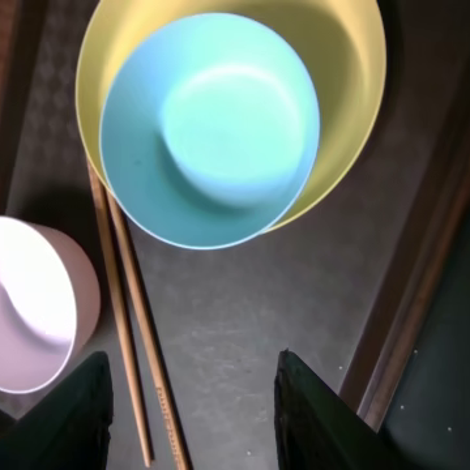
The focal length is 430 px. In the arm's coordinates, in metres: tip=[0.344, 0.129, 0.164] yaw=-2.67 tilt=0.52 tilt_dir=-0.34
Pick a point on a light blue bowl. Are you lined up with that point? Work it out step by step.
Light blue bowl: pixel (210, 124)
Spot straight below the gripper: (293, 275)
Gap right in the picture ≈ -0.051 m
Gap up in the picture ≈ 0.091 m
Picture right, in the arm's axes = (cos(yaw), sin(yaw)) = (cos(-2.67), sin(-2.67)) = (-0.891, -0.454)
Picture up, in the arm's axes = (-sin(yaw), cos(yaw)) = (0.454, -0.891)
Move = gap right * picture right + gap up * picture up = -0.051 * (-0.891, -0.454) + 0.091 * (0.454, -0.891) = (0.087, -0.058) m
Goal = tip + move = (0.344, 0.129) + (0.087, -0.058) = (0.431, 0.071) m
Distance to move = sqrt(0.087^2 + (-0.058)^2) = 0.105 m
Lined up (within 0.02 m)? 0.105 >= 0.02, so no
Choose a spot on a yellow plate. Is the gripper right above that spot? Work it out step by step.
Yellow plate: pixel (329, 28)
Spot straight below the gripper: (293, 275)
Gap right in the picture ≈ 0.018 m
Gap up in the picture ≈ 0.139 m
Picture right, in the arm's axes = (cos(yaw), sin(yaw)) = (cos(-2.67), sin(-2.67)) = (-0.891, -0.454)
Picture up, in the arm's axes = (-sin(yaw), cos(yaw)) = (0.454, -0.891)
Move = gap right * picture right + gap up * picture up = 0.018 * (-0.891, -0.454) + 0.139 * (0.454, -0.891) = (0.047, -0.132) m
Goal = tip + move = (0.344, 0.129) + (0.047, -0.132) = (0.391, -0.003) m
Distance to move = sqrt(0.047^2 + (-0.132)^2) = 0.140 m
Lined up (within 0.02 m)? 0.140 >= 0.02, so no
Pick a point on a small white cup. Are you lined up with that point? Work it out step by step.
Small white cup: pixel (18, 285)
Spot straight below the gripper: (293, 275)
Gap right in the picture ≈ -0.210 m
Gap up in the picture ≈ -0.023 m
Picture right, in the arm's axes = (cos(yaw), sin(yaw)) = (cos(-2.67), sin(-2.67)) = (-0.891, -0.454)
Picture up, in the arm's axes = (-sin(yaw), cos(yaw)) = (0.454, -0.891)
Move = gap right * picture right + gap up * picture up = -0.210 * (-0.891, -0.454) + (-0.023) * (0.454, -0.891) = (0.177, 0.116) m
Goal = tip + move = (0.344, 0.129) + (0.177, 0.116) = (0.521, 0.245) m
Distance to move = sqrt(0.177^2 + 0.116^2) = 0.212 m
Lined up (within 0.02 m)? 0.212 >= 0.02, so no
